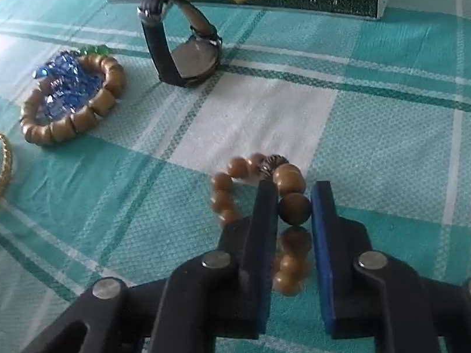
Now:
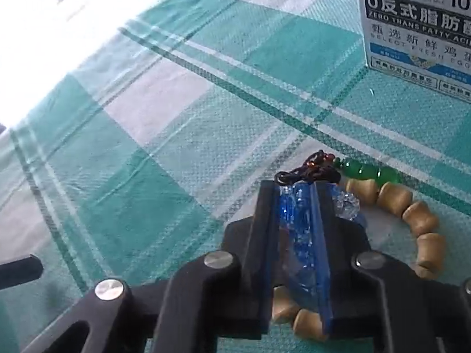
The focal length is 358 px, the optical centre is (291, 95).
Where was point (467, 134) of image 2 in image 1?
hidden
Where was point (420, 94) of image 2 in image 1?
[134, 7]
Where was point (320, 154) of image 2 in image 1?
[66, 49]
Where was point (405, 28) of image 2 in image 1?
out of view
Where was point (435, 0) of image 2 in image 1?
out of view
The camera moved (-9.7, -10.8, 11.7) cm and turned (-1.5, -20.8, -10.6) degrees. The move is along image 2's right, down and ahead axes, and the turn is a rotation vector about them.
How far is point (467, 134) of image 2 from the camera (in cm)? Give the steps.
Match in image 1: hidden, so can't triangulate
Estimated depth ≈ 19.3 cm
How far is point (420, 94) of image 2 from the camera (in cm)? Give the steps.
Match in image 1: (134, 7)
Lens distortion: too large to triangulate
Estimated depth ≈ 22.3 cm
